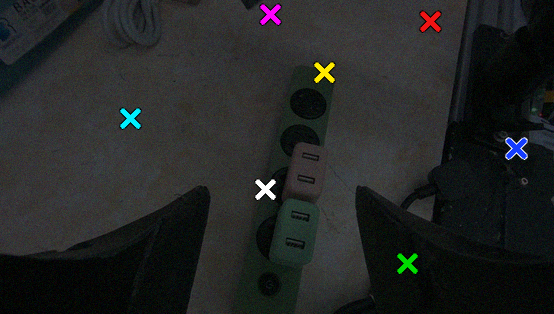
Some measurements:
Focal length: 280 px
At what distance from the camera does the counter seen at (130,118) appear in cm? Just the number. 29
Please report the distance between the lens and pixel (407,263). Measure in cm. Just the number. 9
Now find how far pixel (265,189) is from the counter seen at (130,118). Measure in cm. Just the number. 16
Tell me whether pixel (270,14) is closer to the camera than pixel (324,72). nope
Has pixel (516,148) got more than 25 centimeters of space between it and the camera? yep
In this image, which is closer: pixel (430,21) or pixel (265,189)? pixel (265,189)
